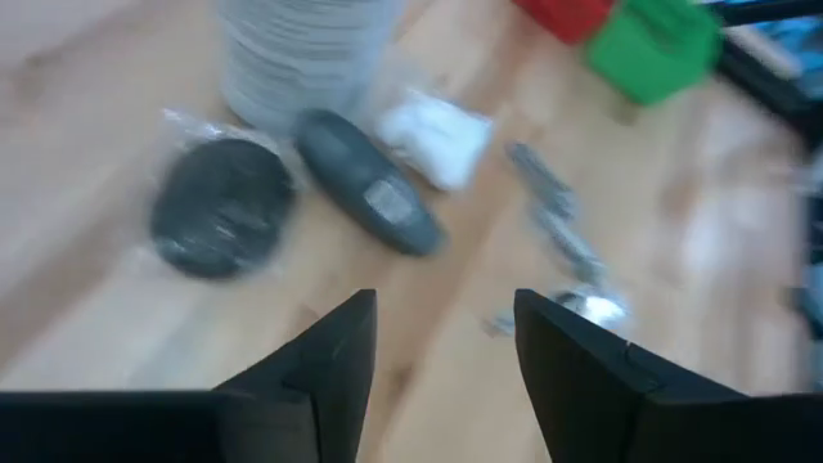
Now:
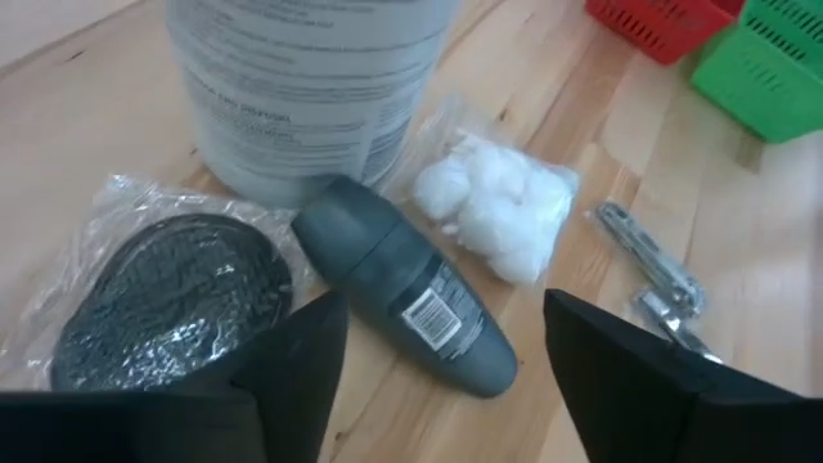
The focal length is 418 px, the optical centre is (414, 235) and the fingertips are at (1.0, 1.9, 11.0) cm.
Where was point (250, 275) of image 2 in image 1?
[268, 179]
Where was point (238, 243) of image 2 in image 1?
[257, 159]
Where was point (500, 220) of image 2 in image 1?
[435, 147]
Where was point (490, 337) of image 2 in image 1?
[425, 218]
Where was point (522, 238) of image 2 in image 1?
[450, 160]
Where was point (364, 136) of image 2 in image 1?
[345, 85]
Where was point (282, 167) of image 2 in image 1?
[289, 104]
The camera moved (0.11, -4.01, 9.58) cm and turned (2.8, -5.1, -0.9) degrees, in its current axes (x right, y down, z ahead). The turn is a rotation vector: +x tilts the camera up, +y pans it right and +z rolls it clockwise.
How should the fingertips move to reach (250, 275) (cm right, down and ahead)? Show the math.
In image 1: (268, 179)
Lens distortion: small
Without the rotation = (268, 179) rotated by (-2.8, 5.1, 0.9) degrees = (310, 199)
Shift in y = 199 − 275 = -76 px
Pixels from centre = 199 − 235 = -36 px
Depth = (focal length × move down − pixels from centre × move ahead) / shift = (418 × (-4.01) − (-36) × 9.58) / (-76) = (-1676.18 − (-344.88)) / (-76) = -1331.3 / (-76) = 17.5 cm
Right of the camera = (x − centre x) × depth / focal length = (250 − 414) × 17.5 / 418 = -6.9 cm
Down from the camera = (y − centre y) × depth / focal length = (275 − 235) × 17.5 / 418 = 1.7 cm
From the fingertips = (right, down, depth) − fingertips = (-6.9, 1.7, 17.5) − (1.0, 1.9, 11.0) = (-7.9, -0.2, 6.5) cm
If I closed now, would that point be between the fingertips? no
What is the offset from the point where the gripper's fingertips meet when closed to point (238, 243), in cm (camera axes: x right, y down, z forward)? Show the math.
In image 1: (257, 159)
Lens distortion: small
Without the rotation = (257, 159) rotated by (-2.8, 5.1, 0.9) degrees = (300, 180)
Shift in y = 180 − 243 = -63 px
Pixels from centre = 180 − 235 = -55 px
Depth = (focal length × move down − pixels from centre × move ahead) / shift = (418 × (-4.01) − (-55) × 9.58) / (-63) = (-1676.18 − (-526.9)) / (-63) = -1149.28 / (-63) = 18.2 cm
Right of the camera = (x − centre x) × depth / focal length = (238 − 414) × 18.2 / 418 = -7.7 cm
Down from the camera = (y − centre y) × depth / focal length = (243 − 235) × 18.2 / 418 = 0.3 cm
From the fingertips = (right, down, depth) − fingertips = (-7.7, 0.3, 18.2) − (1.0, 1.9, 11.0) = (-8.7, -1.6, 7.2) cm
If I closed now, would that point be between the fingertips? no
